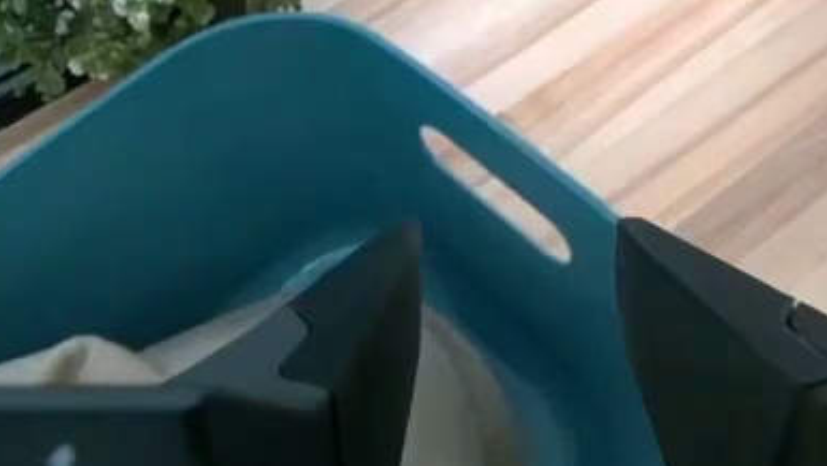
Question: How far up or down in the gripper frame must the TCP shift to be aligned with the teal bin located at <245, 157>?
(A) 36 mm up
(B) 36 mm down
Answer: (B)

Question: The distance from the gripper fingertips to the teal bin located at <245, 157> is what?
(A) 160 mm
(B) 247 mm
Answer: (A)

